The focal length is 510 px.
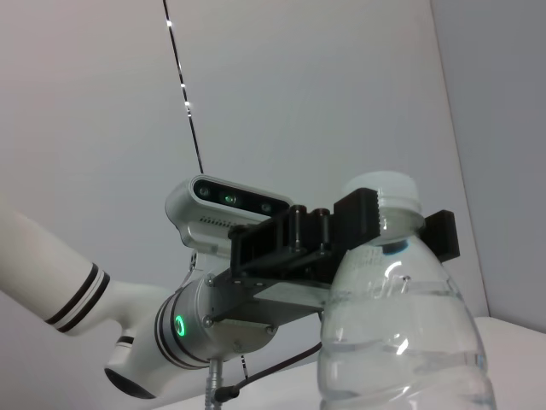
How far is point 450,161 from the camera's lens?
0.813m

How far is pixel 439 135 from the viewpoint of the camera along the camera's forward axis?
2.650ft

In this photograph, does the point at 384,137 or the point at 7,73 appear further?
the point at 384,137

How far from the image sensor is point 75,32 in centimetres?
69.6

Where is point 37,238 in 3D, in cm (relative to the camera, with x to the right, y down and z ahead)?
(-19.2, 2.6, 41.5)

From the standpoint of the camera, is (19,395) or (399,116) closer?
(19,395)

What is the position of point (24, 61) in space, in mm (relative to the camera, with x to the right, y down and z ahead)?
(-333, -188, 682)

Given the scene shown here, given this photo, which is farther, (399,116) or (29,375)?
(399,116)

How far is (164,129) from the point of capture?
2.380ft

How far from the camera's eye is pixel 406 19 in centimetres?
78.7

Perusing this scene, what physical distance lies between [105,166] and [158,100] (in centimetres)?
11.7

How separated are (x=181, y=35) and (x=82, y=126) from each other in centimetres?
18.5

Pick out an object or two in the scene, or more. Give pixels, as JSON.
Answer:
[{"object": "bottle", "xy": [401, 333]}]

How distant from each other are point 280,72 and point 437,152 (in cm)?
27.4

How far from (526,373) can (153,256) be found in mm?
493

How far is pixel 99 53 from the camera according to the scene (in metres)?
0.703

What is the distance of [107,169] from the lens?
0.712 m

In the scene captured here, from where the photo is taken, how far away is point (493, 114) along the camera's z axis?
0.704 meters
